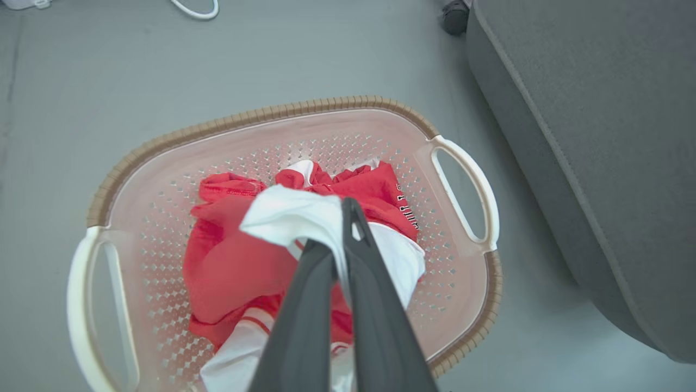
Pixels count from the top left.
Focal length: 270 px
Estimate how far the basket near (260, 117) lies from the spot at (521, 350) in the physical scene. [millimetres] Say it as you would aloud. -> Four hundred forty millimetres.
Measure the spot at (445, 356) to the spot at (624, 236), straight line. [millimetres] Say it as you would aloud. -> Two hundred fifty-one millimetres.
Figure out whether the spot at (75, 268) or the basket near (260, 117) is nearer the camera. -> The spot at (75, 268).
